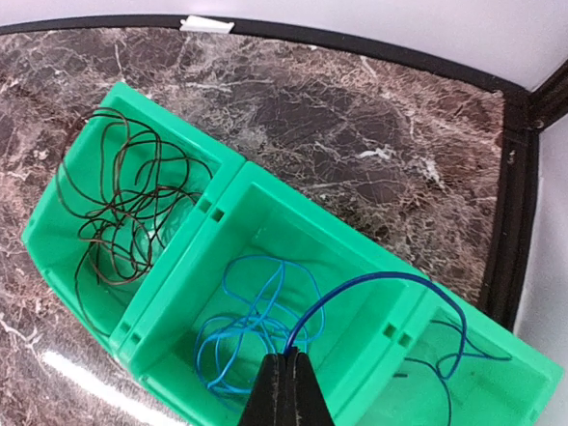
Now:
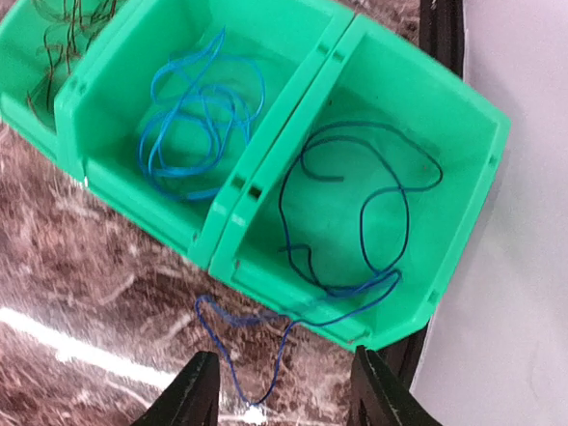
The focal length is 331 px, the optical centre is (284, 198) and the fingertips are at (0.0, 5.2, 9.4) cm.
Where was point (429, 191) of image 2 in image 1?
[474, 401]
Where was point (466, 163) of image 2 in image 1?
[510, 401]
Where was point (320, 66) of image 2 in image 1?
[383, 352]
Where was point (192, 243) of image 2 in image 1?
out of view
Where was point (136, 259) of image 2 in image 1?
out of view
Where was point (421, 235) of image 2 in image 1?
out of view
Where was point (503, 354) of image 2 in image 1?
out of view
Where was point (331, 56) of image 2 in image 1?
[397, 340]
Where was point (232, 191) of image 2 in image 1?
out of view
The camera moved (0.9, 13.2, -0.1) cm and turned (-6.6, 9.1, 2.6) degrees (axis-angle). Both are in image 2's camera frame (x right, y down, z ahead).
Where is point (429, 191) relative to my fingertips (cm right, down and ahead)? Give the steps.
In image 1: (474, 401)
Lens distortion: too large to triangulate
Depth by eye ≈ 23.2 cm
Right of the camera ≈ 10.9 cm
Down from the camera ≈ -0.5 cm
From the fingertips = (right, down, depth) - fingertips = (10.9, -0.5, 23.2) - (0.0, 5.2, 9.4) = (10.9, -5.7, 13.8) cm
Would the fingertips close on that exact spot? no
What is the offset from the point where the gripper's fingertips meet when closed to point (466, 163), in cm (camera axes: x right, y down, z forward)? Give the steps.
In image 1: (510, 401)
Lens distortion: too large to triangulate
Depth by eye ≈ 19.4 cm
Right of the camera ≈ 11.9 cm
Down from the camera ≈ -2.3 cm
From the fingertips = (right, down, depth) - fingertips = (11.9, -2.3, 19.4) - (0.0, 5.2, 9.4) = (11.9, -7.5, 10.0) cm
Would the fingertips close on that exact spot? no
